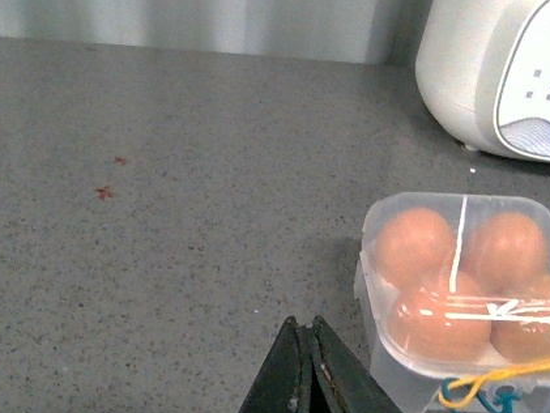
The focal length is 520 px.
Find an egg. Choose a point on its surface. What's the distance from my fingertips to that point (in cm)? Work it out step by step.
Where the fingertips would meet: pixel (295, 335), depth ≈ 10.2 cm
Egg: pixel (414, 243), depth ≈ 24.9 cm
Forward = object depth − fingertip depth = 24.9 − 10.2 = 14.7 cm
Right of the fingertips ≈ 7.0 cm
Down from the fingertips ≈ -1.3 cm
Straight-line distance = √(forward² + right² + down²) = √(14.7² + 7.0² + (-1.3)²) = 16.3 cm
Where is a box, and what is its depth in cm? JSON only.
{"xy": [469, 254], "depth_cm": 25.8}
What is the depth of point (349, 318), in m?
0.285
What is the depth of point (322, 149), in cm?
45.7
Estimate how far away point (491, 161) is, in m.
0.460
